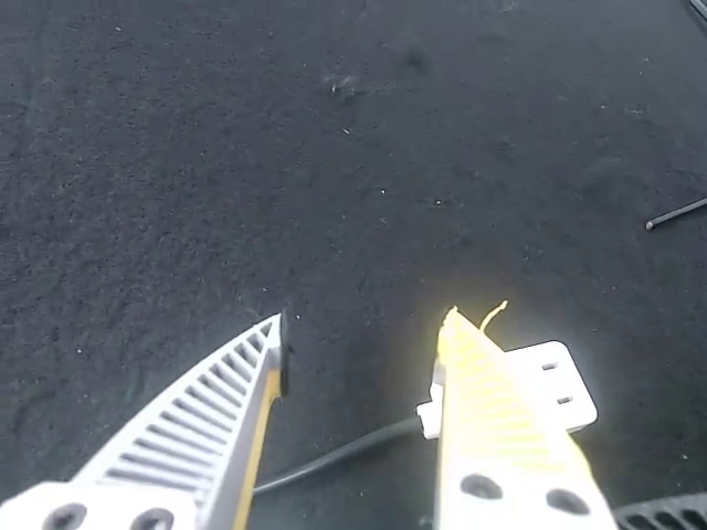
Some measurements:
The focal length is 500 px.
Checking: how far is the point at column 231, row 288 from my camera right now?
20.9 centimetres.
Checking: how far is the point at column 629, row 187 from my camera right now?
25.4 centimetres.
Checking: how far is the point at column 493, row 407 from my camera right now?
9.0 centimetres.
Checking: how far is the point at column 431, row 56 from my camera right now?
30.6 centimetres.
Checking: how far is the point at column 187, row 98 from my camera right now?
27.4 centimetres.
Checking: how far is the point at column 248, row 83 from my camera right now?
28.4 centimetres.
